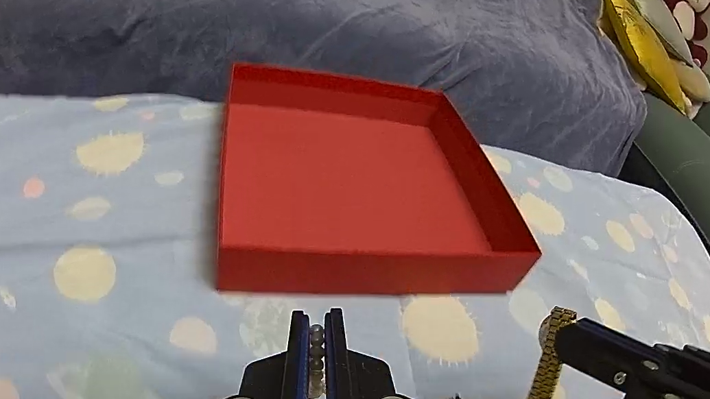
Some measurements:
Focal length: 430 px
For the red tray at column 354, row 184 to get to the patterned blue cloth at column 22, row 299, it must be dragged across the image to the left.
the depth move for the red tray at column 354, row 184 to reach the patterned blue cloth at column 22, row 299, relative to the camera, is closer
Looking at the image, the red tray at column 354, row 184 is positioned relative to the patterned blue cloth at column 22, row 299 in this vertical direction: up.
